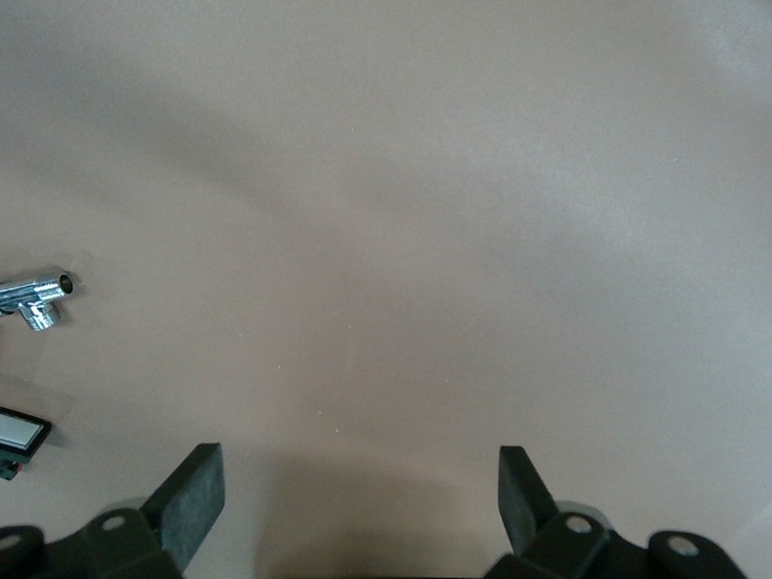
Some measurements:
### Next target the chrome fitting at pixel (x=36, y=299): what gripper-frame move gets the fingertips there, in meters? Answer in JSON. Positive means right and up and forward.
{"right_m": -0.240, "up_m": 0.044, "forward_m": 0.168}

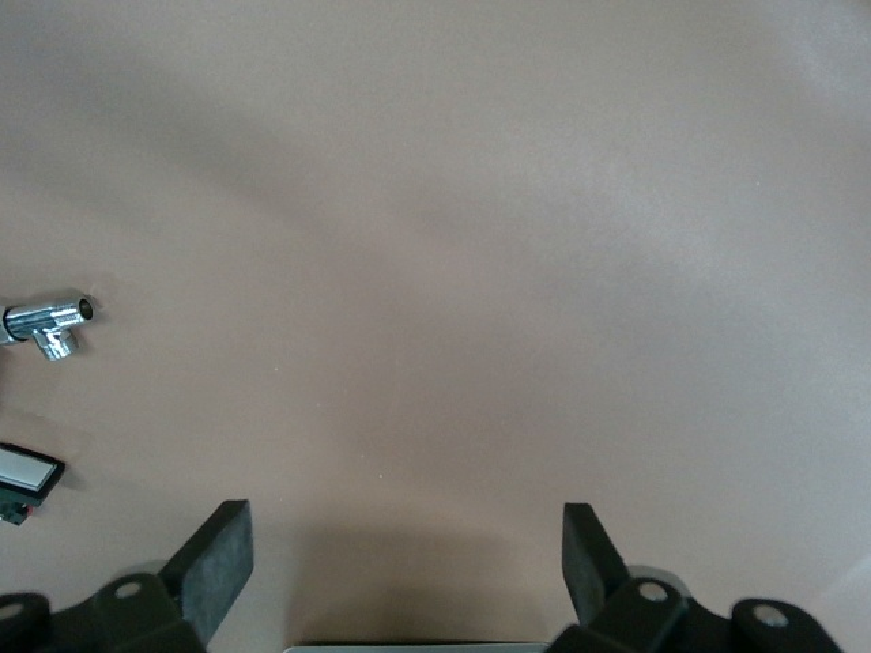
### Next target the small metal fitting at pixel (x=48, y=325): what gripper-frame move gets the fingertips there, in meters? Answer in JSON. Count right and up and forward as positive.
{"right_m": -0.241, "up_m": 0.051, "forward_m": 0.175}

